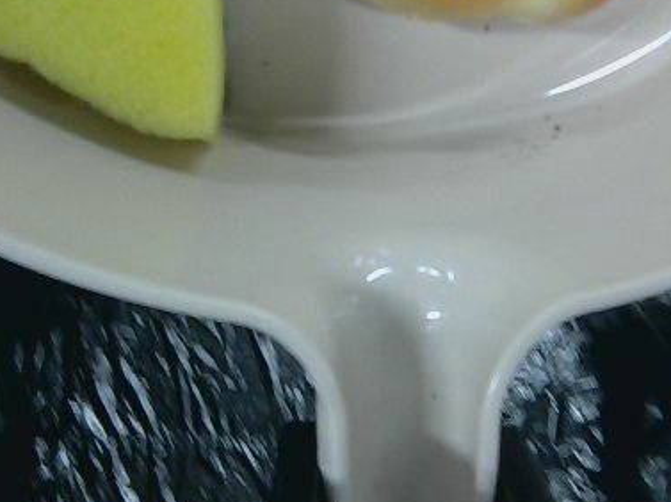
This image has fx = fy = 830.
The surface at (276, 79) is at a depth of 191mm.
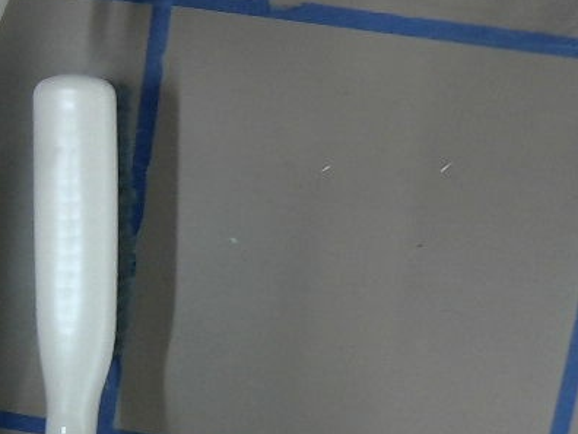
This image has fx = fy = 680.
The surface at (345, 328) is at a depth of 365mm.
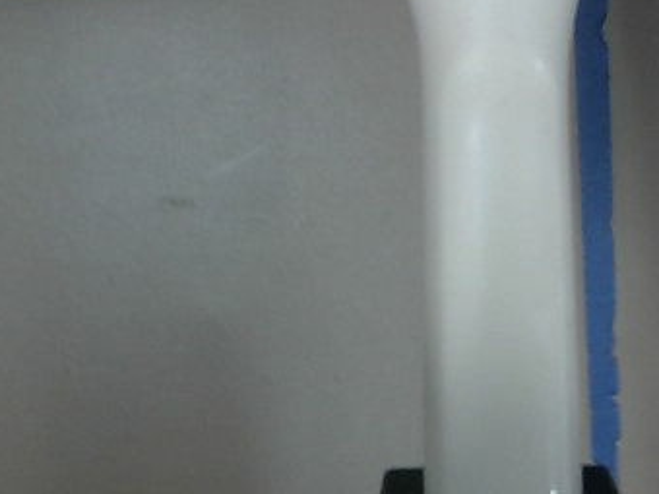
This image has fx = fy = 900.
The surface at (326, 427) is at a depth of 303mm.
